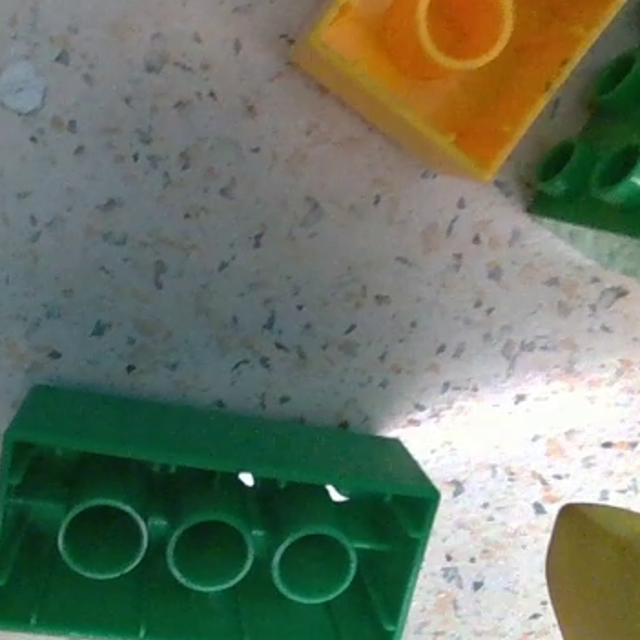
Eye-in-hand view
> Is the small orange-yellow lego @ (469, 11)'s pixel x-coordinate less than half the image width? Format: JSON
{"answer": "no"}
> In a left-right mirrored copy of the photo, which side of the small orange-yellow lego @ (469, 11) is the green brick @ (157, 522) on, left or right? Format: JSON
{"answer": "right"}
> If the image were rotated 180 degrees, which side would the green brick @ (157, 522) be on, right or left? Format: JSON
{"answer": "right"}
